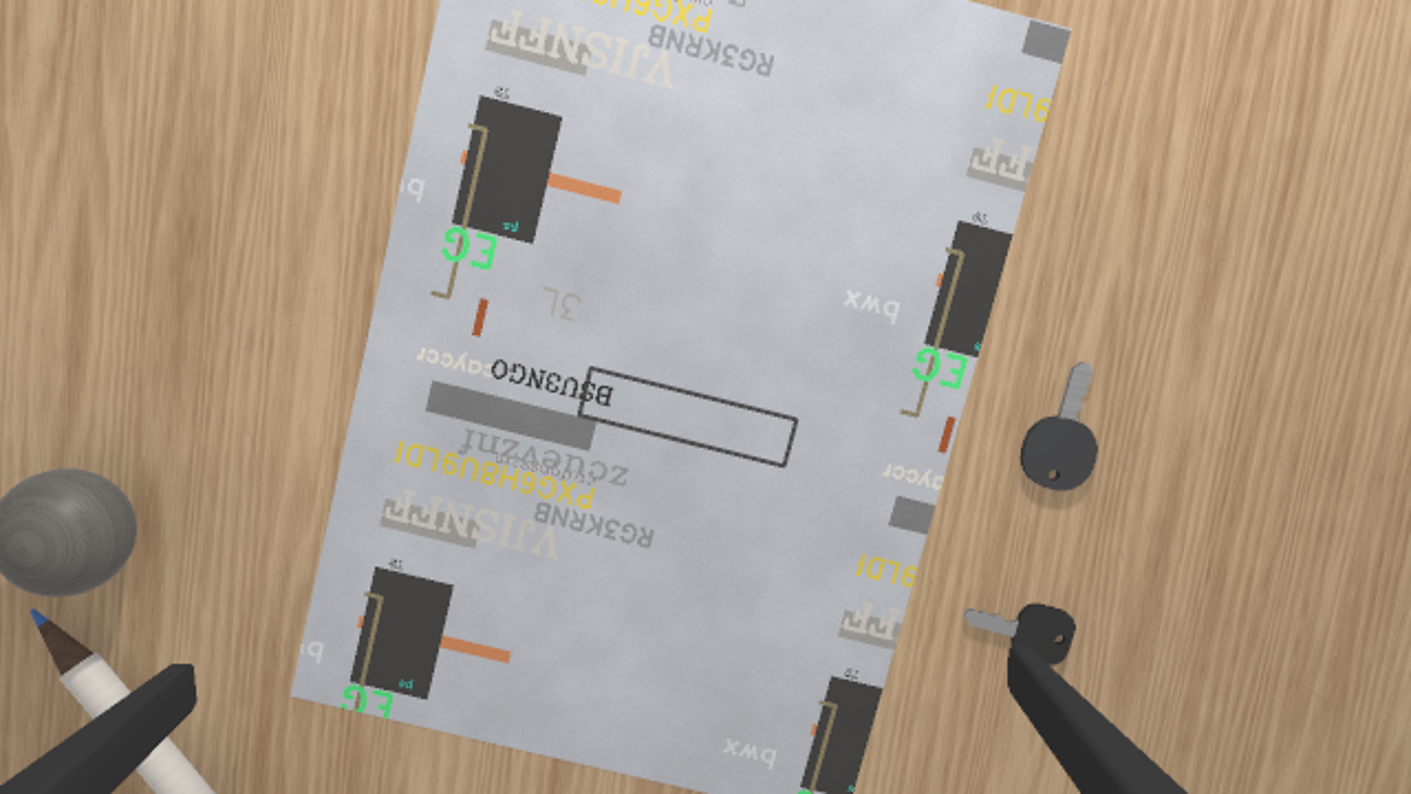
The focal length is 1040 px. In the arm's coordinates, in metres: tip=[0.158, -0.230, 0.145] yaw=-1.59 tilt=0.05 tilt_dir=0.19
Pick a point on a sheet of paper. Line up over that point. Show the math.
Sheet of paper: at (671, 376)
Spot straight below the gripper: (660, 411)
Offset right in the image ≈ 0.004 m
Offset up in the image ≈ 0.012 m
Image right, in the arm's axes = (cos(yaw), sin(yaw)) = (cos(-1.59), sin(-1.59)) = (-0.019, -1.000)
Image up, in the arm's axes = (-sin(yaw), cos(yaw)) = (1.000, -0.019)
Move = offset right · image right + offset up · image up = 0.004 · (-0.019, -1.000) + 0.012 · (1.000, -0.019) = (0.012, -0.004) m
Goal = tip + move = (0.158, -0.230) + (0.012, -0.004) = (0.170, -0.234) m
Length of the move = √(0.012² + (-0.004)²) = 0.013 m
Already lined up (within 0.02 m)? 0.013 < 0.02, so yes
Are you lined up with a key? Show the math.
Key: at (1061, 440)
Spot straight below the gripper: (660, 411)
Offset right in the image ≈ 0.142 m
Offset up in the image ≈ -0.011 m
Image right, in the arm's axes = (cos(yaw), sin(yaw)) = (cos(-1.59), sin(-1.59)) = (-0.019, -1.000)
Image up, in the arm's axes = (-sin(yaw), cos(yaw)) = (1.000, -0.019)
Move = offset right · image right + offset up · image up = 0.142 · (-0.019, -1.000) + (-0.011) · (1.000, -0.019) = (-0.014, -0.142) m
Goal = tip + move = (0.158, -0.230) + (-0.014, -0.142) = (0.144, -0.372) m
Length of the move = √((-0.014)² + (-0.142)²) = 0.143 m
Lined up (within 0.02 m)? 0.143 ≥ 0.02, so no
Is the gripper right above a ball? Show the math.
Ball: at (65, 532)
Spot straight below the gripper: (660, 411)
Offset right in the image ≈ -0.188 m
Offset up in the image ≈ -0.032 m
Image right, in the arm's axes = (cos(yaw), sin(yaw)) = (cos(-1.59), sin(-1.59)) = (-0.019, -1.000)
Image up, in the arm's axes = (-sin(yaw), cos(yaw)) = (1.000, -0.019)
Move = offset right · image right + offset up · image up = -0.188 · (-0.019, -1.000) + (-0.032) · (1.000, -0.019) = (-0.028, 0.189) m
Goal = tip + move = (0.158, -0.230) + (-0.028, 0.189) = (0.130, -0.041) m
Length of the move = √((-0.028)² + 0.189²) = 0.191 m
Lined up (within 0.02 m)? 0.191 ≥ 0.02, so no
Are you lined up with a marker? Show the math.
Marker: at (104, 691)
Spot straight below the gripper: (660, 411)
Offset right in the image ≈ -0.196 m
Offset up in the image ≈ -0.096 m
Image right, in the arm's axes = (cos(yaw), sin(yaw)) = (cos(-1.59), sin(-1.59)) = (-0.019, -1.000)
Image up, in the arm's axes = (-sin(yaw), cos(yaw)) = (1.000, -0.019)
Move = offset right · image right + offset up · image up = -0.196 · (-0.019, -1.000) + (-0.096) · (1.000, -0.019) = (-0.092, 0.198) m
Goal = tip + move = (0.158, -0.230) + (-0.092, 0.198) = (0.066, -0.032) m
Length of the move = √((-0.092)² + 0.198²) = 0.218 m
Lined up (within 0.02 m)? 0.218 ≥ 0.02, so no
